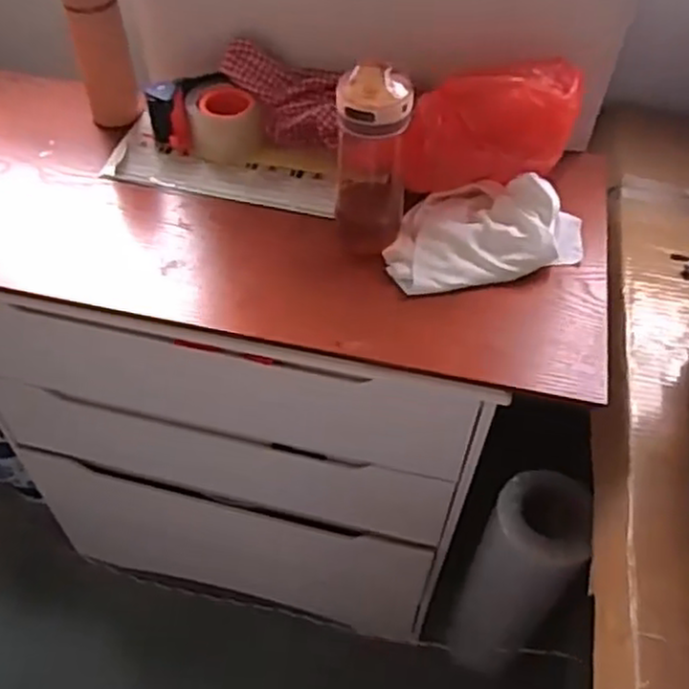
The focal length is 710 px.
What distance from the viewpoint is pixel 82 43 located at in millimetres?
872

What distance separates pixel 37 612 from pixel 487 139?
120.6 cm

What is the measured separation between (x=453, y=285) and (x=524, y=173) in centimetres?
15.3

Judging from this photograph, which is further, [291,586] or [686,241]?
[291,586]

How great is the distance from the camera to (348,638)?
142.6 cm

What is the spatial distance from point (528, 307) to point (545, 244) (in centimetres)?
7.1

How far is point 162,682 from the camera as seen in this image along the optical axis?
1.402 m

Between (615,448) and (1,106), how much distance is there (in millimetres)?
910

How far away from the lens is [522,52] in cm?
91.0

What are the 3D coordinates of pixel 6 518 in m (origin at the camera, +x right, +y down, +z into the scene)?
(-0.673, 0.346, 1.409)

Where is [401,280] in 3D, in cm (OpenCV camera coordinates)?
(6.2, -6.9, 77.4)

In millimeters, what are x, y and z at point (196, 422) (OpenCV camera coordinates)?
(-199, 105, 954)

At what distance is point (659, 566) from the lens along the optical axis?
2.078 ft

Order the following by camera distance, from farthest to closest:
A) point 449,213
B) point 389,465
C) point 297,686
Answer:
point 297,686 → point 389,465 → point 449,213

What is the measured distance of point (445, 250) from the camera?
2.540ft

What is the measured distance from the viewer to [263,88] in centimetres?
89.5

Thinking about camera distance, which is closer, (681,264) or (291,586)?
(681,264)

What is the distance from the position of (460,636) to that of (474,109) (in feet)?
3.079

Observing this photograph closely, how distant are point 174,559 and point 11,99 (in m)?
0.914

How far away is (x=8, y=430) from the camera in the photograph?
3.541 ft

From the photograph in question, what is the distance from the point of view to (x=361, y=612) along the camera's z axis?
1.419m

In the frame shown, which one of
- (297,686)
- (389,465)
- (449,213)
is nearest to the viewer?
(449,213)
